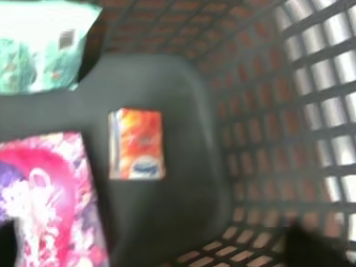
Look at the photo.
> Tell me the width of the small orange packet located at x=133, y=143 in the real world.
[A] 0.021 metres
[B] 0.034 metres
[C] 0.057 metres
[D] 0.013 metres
C
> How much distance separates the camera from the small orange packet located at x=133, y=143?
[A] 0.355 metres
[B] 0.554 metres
A
